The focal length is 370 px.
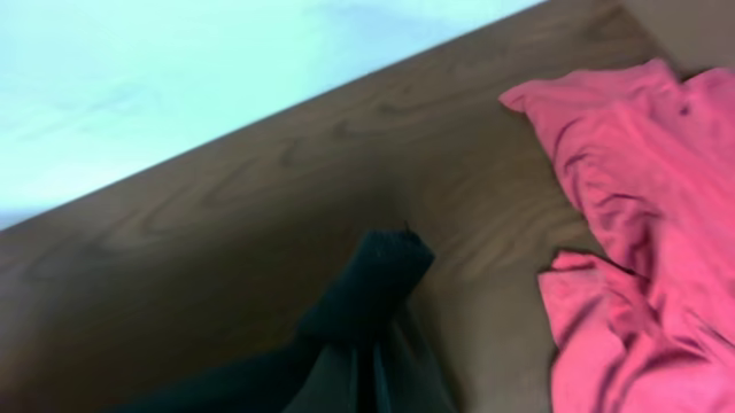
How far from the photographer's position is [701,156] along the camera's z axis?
16.76 inches

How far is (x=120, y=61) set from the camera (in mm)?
442

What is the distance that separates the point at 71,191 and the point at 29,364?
261mm

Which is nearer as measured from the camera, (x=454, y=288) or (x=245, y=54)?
(x=454, y=288)

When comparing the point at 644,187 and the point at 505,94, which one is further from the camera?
the point at 505,94

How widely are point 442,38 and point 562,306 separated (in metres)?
0.42

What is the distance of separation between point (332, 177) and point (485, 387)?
1.071 feet

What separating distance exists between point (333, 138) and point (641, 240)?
0.41m

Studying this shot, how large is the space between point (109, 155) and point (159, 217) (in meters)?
0.12

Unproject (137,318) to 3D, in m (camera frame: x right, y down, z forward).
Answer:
(-0.320, 0.160, 0.521)

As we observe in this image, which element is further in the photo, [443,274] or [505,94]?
[505,94]

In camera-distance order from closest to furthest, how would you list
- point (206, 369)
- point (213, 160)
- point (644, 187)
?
point (644, 187) → point (206, 369) → point (213, 160)

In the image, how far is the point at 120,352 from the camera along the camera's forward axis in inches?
19.95

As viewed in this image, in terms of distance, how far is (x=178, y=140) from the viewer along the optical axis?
22.99 inches

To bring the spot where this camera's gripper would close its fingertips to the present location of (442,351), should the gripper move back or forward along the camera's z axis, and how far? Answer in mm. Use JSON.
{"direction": "forward", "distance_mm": 331}

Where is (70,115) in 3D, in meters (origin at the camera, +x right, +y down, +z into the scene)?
(-0.383, -0.117, 0.482)

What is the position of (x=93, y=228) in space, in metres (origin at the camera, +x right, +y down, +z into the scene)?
(-0.435, 0.039, 0.594)

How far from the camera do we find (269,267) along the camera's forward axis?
0.51 m

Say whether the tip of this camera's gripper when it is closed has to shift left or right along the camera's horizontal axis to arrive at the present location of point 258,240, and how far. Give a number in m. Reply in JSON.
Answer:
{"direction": "left", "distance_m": 0.148}

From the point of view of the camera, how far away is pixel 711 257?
1.284ft

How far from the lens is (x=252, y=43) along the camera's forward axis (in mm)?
477

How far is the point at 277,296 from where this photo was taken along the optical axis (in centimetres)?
49.1

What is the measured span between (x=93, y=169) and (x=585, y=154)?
707mm

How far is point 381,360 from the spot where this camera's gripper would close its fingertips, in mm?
28

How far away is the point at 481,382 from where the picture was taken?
406 mm

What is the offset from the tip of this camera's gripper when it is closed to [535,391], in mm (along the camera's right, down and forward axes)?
(183, 164, 298)

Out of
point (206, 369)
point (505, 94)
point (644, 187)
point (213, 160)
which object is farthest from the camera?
point (213, 160)
